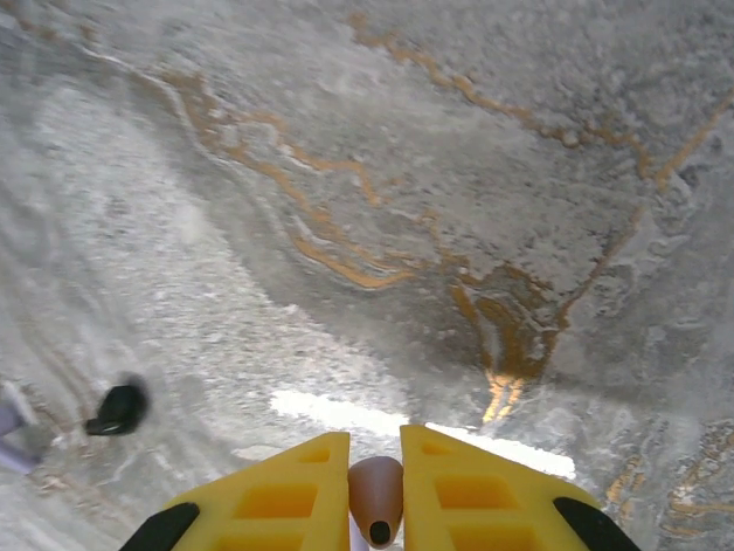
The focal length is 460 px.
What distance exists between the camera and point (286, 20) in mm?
107

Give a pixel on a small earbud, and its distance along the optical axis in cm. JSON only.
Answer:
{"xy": [376, 500], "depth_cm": 8.1}

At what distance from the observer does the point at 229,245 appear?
0.128 metres

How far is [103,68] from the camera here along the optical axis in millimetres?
130

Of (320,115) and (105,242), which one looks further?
(105,242)

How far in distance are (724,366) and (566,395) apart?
0.101ft

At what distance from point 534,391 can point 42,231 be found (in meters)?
0.165

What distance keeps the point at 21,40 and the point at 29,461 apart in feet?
0.521

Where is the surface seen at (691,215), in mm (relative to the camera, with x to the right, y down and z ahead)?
(63, -12, 87)

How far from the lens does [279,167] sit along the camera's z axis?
117 mm

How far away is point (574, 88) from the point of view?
89mm

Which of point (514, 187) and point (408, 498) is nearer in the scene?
point (408, 498)

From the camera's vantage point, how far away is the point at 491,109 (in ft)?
0.314

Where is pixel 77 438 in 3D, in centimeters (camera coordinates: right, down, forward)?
(-11.3, 6.3, 17.6)

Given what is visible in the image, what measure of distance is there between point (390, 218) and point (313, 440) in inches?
2.09

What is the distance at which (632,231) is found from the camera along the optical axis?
0.091m

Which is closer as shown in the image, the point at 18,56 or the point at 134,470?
the point at 18,56

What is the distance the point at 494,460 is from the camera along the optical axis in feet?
0.243
